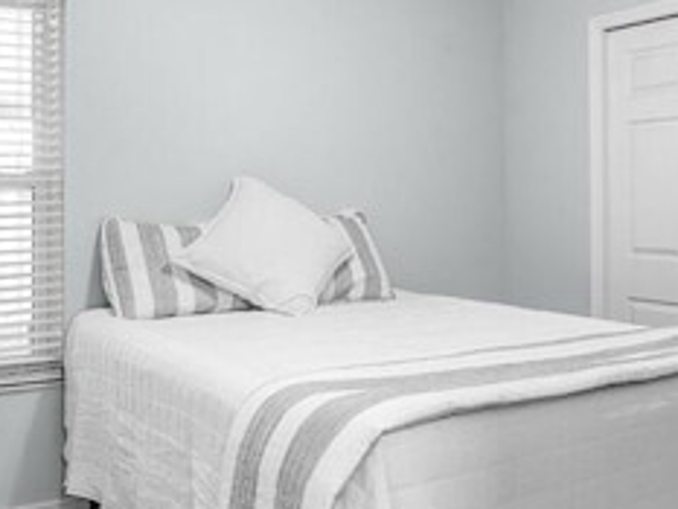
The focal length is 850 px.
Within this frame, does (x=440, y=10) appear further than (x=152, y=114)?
Yes

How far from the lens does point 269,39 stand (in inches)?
138

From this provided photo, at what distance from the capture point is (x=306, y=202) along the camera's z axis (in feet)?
12.0

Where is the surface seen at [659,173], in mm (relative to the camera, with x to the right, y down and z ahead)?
(1334, -349, 3554)

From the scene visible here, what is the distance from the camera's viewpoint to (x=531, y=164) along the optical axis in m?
4.13

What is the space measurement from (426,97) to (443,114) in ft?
0.42

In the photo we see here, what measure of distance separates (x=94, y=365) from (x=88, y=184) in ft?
2.39

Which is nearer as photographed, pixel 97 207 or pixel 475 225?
pixel 97 207

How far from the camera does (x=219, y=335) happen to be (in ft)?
8.20

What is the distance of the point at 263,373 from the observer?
1.93 metres

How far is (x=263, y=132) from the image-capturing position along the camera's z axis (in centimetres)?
350

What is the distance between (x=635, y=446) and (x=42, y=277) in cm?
211

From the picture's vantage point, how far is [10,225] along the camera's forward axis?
2970 millimetres

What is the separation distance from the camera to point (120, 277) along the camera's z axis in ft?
9.71

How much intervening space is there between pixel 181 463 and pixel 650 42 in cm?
262

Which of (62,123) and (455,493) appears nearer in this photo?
(455,493)

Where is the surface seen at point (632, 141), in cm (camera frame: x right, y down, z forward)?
(126, -50, 365)

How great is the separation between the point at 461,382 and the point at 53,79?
1994 mm

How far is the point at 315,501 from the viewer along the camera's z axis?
1.50 metres

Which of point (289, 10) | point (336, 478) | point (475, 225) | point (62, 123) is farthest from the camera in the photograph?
point (475, 225)

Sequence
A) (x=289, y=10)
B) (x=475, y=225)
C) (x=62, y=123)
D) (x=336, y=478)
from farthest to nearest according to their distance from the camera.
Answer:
1. (x=475, y=225)
2. (x=289, y=10)
3. (x=62, y=123)
4. (x=336, y=478)

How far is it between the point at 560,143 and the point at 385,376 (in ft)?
8.14

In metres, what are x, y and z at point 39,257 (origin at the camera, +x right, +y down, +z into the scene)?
(-1.06, 0.00, 3.02)
